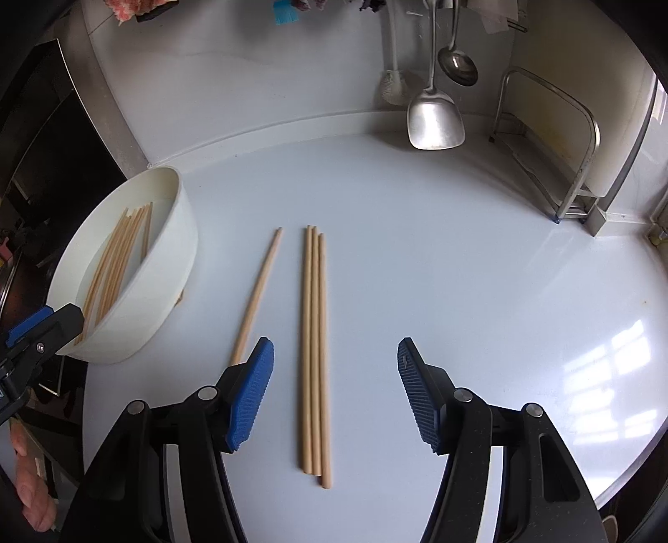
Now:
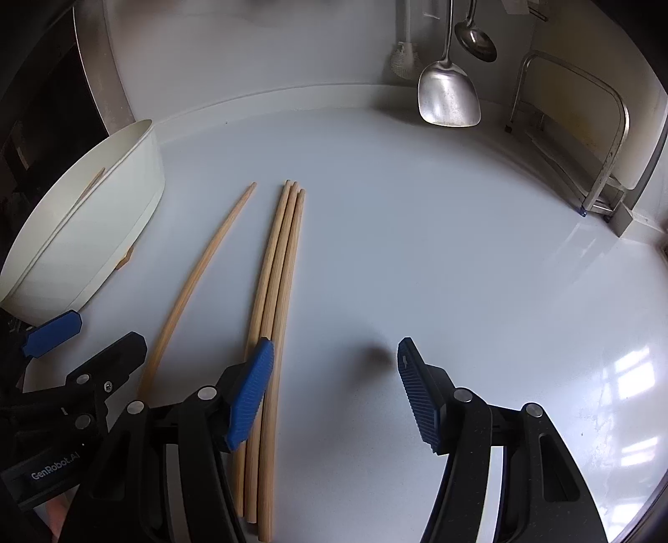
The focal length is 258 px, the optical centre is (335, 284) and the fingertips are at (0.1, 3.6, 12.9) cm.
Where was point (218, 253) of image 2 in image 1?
[263, 294]
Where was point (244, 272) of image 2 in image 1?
[289, 311]
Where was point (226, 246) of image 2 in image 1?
[269, 288]
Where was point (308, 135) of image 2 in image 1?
[316, 172]
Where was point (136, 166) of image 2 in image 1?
[178, 224]
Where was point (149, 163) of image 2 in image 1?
[186, 218]
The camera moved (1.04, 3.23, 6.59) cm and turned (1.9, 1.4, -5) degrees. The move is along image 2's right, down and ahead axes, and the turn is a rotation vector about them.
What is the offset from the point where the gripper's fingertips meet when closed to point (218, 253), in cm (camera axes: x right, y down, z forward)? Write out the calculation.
Same point in image 1: (263, 294)
Lens distortion: small
Without the rotation = (263, 294) rotated by (-1.9, -1.4, 5) degrees = (255, 296)
Shift in y = 296 − 253 = 43 px
Pixels from centre = 296 − 284 = 12 px
Depth = (focal length × move down − pixels from centre × move ahead) ÷ shift = (258 × 3.23 − 12 × 6.59) ÷ 43 = (833.34 − 79.08) ÷ 43 = 754.26 ÷ 43 = 17.5 cm
Right of the camera ≈ -8.6 cm
Down from the camera ≈ -2.3 cm
Offset = (right, down, depth) − fingertips = (-8.6, -2.3, 17.5) − (0.1, 3.6, 12.9) = (-8.7, -5.9, 4.6) cm
Between the fingers? no
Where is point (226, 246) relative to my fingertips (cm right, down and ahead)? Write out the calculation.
Same point in image 1: (269, 288)
Lens distortion: small
Without the rotation = (269, 288) rotated by (-1.9, -1.4, 5) degrees = (262, 291)
Shift in y = 291 − 246 = 45 px
Pixels from centre = 291 − 284 = 7 px
Depth = (focal length × move down − pixels from centre × move ahead) ÷ shift = (258 × 3.23 − 7 × 6.59) ÷ 45 = (833.34 − 46.13) ÷ 45 = 787.21 ÷ 45 = 17.5 cm
Right of the camera ≈ -8.0 cm
Down from the camera ≈ -2.8 cm
Offset = (right, down, depth) − fingertips = (-8.0, -2.8, 17.5) − (0.1, 3.6, 12.9) = (-8.1, -6.4, 4.6) cm
Between the fingers? no
